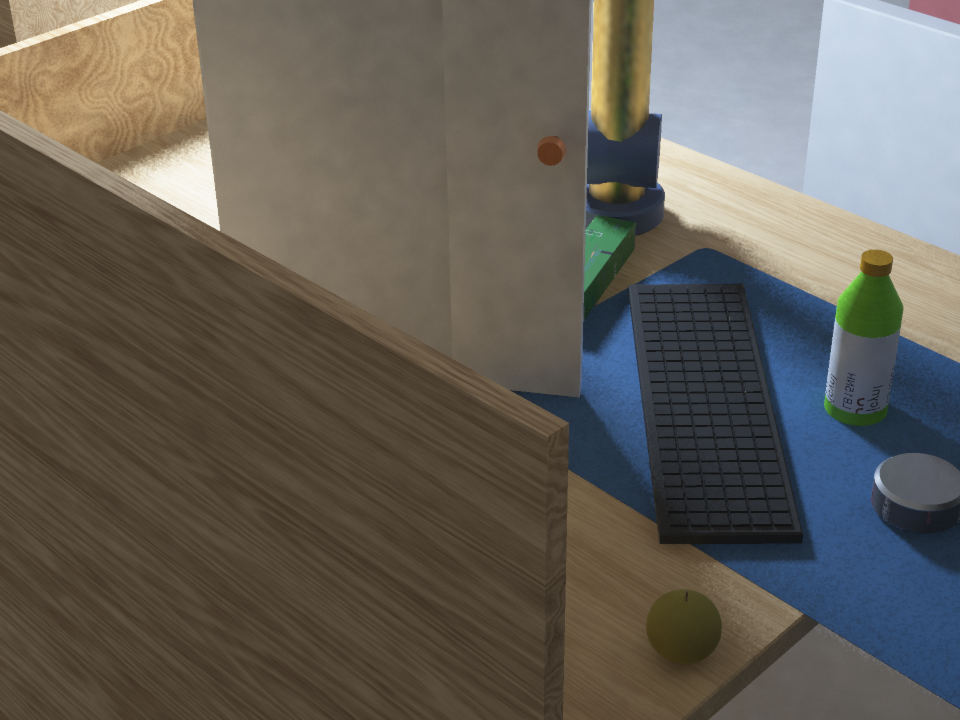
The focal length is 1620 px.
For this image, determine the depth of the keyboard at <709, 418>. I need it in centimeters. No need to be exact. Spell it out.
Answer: one hundred sixty-one centimetres
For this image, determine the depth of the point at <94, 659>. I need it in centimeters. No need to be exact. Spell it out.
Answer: one hundred seventy centimetres
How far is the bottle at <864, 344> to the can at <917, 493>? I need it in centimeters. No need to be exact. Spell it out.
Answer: seventeen centimetres
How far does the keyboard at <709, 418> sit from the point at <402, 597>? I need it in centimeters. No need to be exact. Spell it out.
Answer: fifty-three centimetres
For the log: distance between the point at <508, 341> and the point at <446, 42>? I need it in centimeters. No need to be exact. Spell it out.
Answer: thirty-three centimetres
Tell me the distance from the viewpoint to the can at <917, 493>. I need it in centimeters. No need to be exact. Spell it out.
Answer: one hundred forty-eight centimetres
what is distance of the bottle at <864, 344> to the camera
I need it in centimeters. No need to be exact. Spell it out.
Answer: one hundred fifty-seven centimetres
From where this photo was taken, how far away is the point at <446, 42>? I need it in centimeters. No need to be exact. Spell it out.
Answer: one hundred forty-eight centimetres
